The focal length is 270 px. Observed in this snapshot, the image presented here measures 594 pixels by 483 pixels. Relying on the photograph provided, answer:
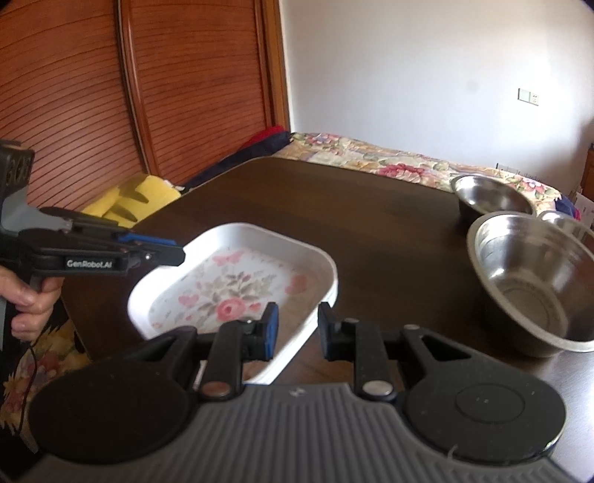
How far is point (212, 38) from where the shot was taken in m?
0.85

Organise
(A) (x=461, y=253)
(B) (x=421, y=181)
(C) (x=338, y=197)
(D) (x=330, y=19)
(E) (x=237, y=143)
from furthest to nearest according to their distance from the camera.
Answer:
(D) (x=330, y=19) > (E) (x=237, y=143) > (B) (x=421, y=181) > (C) (x=338, y=197) > (A) (x=461, y=253)

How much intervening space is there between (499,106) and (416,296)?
6.497 feet

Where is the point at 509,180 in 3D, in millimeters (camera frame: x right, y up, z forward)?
(989, 303, 997)

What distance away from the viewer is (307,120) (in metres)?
2.29

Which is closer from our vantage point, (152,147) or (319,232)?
(319,232)

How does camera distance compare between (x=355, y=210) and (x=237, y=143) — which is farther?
(x=237, y=143)

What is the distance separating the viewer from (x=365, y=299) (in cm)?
25.3

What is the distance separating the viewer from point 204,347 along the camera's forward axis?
0.278 feet

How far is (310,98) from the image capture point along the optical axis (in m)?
2.15

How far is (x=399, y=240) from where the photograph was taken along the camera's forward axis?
1.052 ft

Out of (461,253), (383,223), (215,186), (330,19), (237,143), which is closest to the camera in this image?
(461,253)

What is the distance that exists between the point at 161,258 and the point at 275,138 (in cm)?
118.5

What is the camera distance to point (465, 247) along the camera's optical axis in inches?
11.75

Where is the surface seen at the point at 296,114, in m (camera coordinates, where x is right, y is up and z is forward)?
(-0.031, 1.172, 2.305)

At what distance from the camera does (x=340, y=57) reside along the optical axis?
179.8 cm

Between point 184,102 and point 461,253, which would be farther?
point 184,102

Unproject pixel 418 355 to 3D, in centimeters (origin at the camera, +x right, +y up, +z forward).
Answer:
(3.4, -3.1, 6.9)

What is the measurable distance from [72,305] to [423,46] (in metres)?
2.21

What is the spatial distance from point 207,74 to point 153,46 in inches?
11.04

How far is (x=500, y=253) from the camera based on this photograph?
23.0 centimetres

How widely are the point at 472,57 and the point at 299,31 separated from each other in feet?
4.55

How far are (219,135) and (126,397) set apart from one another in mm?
1193
